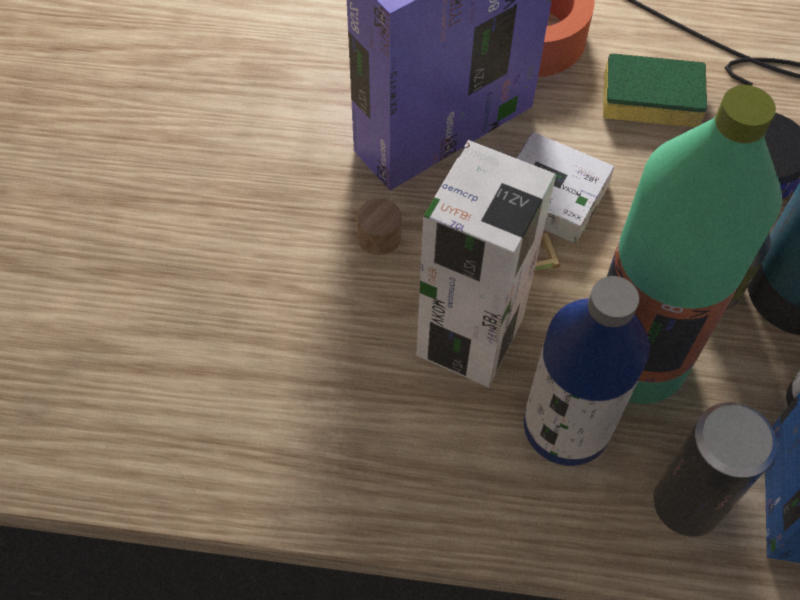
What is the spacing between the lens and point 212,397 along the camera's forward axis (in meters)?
0.831

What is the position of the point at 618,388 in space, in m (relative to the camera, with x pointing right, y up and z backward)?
(0.146, -0.059, -0.687)

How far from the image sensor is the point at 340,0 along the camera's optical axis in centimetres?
105.8

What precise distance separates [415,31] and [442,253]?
0.191m

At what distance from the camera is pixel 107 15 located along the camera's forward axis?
1.044m

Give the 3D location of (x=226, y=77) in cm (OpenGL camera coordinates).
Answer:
(-16.9, 21.7, -100.4)

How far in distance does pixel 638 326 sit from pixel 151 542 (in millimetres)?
403

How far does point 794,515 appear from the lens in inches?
28.33

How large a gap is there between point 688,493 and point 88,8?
753mm

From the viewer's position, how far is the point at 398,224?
0.878 metres

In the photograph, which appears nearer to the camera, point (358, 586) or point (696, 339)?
point (696, 339)

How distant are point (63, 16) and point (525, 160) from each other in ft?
1.632

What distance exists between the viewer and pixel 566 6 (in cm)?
102.2

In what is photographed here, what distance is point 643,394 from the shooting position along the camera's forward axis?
0.816 metres

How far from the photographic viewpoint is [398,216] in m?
0.881

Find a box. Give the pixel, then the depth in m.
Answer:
(571, 184), 0.907 m

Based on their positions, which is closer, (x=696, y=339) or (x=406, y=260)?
(x=696, y=339)

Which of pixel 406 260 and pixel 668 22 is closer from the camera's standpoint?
pixel 406 260

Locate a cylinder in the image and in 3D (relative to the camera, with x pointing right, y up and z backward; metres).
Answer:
(378, 226), at (-0.018, 0.063, -0.876)
